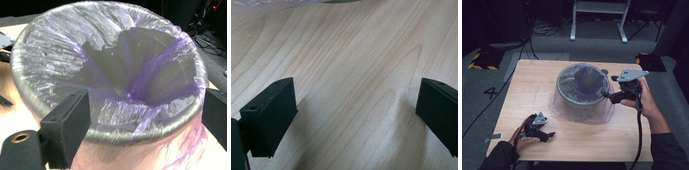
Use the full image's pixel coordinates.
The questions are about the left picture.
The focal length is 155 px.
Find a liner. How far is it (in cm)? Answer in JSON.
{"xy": [90, 46], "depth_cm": 20.5}
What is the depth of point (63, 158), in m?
0.064
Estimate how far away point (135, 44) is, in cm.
24.8
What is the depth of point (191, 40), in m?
0.221
